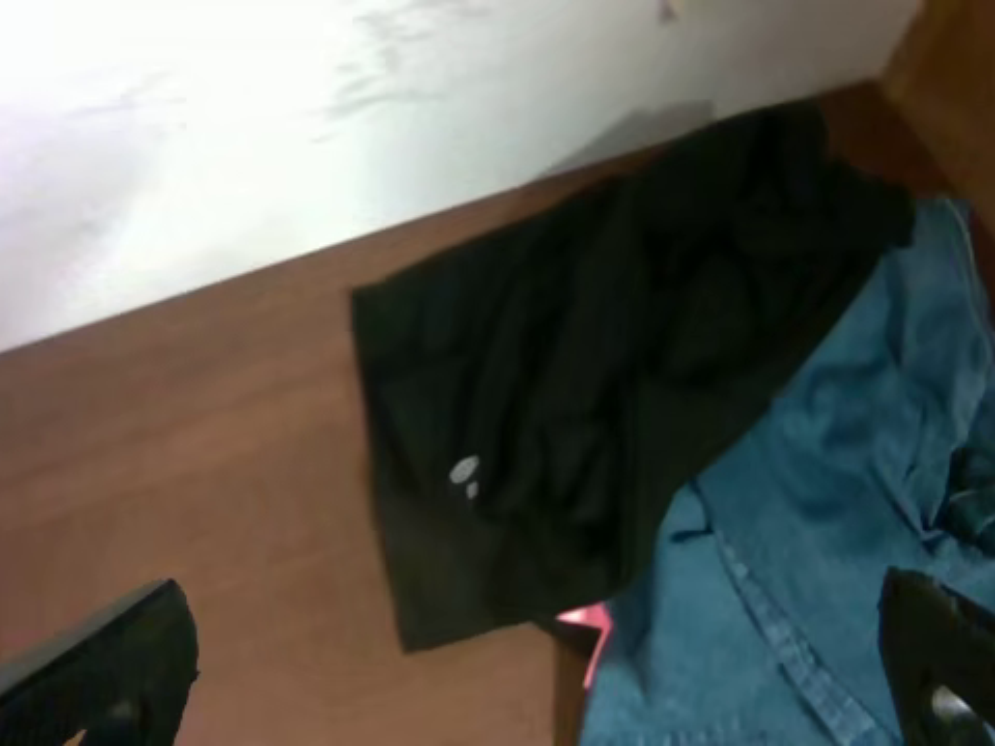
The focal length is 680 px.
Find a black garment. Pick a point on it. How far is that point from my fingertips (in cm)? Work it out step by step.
Where the fingertips would meet: pixel (510, 618), depth ≈ 9.5 cm
Black garment: pixel (581, 349), depth ≈ 39.3 cm
Ahead = object depth − fingertip depth = 39.3 − 9.5 = 29.8 cm
Right of the fingertips ≈ 4.0 cm
Down from the fingertips ≈ -4.8 cm
Straight-line distance = √(ahead² + right² + down²) = √(29.8² + 4.0² + (-4.8)²) = 30.4 cm
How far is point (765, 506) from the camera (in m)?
0.36
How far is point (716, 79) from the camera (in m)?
0.53
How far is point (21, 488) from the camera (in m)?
0.48
